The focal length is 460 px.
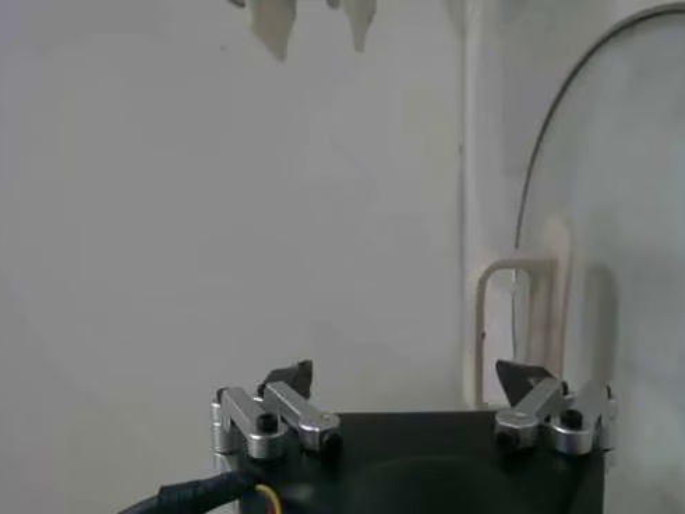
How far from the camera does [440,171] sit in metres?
0.600

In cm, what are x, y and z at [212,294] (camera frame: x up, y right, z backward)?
(-5.0, -17.5, -64.0)

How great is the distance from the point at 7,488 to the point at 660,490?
0.817 metres

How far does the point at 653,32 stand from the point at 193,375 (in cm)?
63.3

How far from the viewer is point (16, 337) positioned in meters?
0.660

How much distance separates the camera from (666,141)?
6.76 inches

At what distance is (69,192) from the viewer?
2.085ft

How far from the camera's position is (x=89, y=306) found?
65.0cm

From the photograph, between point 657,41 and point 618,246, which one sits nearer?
point 657,41

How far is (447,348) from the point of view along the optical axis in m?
0.617

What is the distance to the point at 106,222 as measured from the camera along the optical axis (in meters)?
0.638

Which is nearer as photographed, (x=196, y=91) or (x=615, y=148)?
(x=615, y=148)

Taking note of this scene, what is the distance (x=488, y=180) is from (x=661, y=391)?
318mm

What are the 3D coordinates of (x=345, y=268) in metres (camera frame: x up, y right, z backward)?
(-0.016, 0.005, -0.622)

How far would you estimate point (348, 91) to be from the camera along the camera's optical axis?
60.3cm

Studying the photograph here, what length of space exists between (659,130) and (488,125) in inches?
11.64

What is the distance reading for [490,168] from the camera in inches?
17.89

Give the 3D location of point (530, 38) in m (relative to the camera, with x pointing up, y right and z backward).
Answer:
(0.163, 0.141, -0.331)

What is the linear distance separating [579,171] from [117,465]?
706 mm

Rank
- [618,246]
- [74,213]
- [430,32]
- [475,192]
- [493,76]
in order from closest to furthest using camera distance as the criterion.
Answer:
1. [618,246]
2. [493,76]
3. [475,192]
4. [430,32]
5. [74,213]

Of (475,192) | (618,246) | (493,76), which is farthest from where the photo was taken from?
(475,192)

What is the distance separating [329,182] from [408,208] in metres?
0.110

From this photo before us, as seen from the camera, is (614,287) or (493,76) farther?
(493,76)
